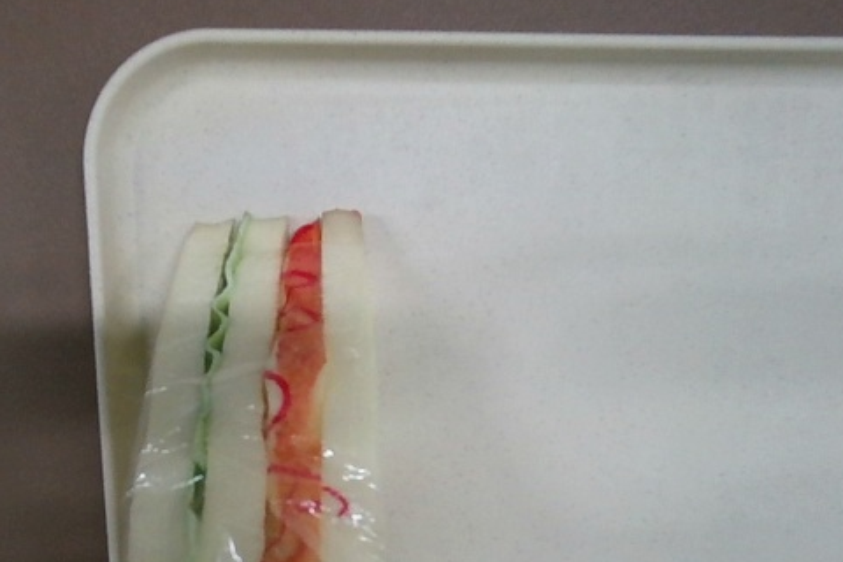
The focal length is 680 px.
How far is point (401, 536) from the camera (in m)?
0.21
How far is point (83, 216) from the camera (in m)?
0.20
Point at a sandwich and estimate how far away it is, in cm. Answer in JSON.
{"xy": [257, 524], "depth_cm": 13.7}
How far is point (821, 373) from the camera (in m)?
0.21
